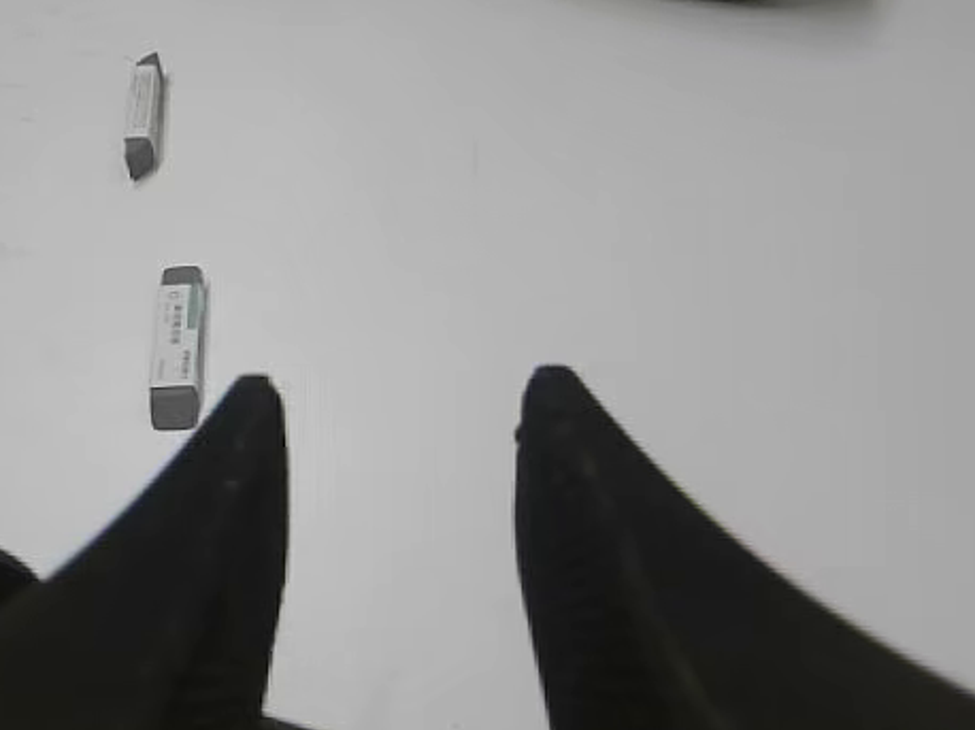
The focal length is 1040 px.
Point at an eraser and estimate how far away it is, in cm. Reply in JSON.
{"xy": [175, 347], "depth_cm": 36.1}
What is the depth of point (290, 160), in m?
0.427
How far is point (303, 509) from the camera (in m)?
0.337
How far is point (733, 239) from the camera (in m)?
0.406
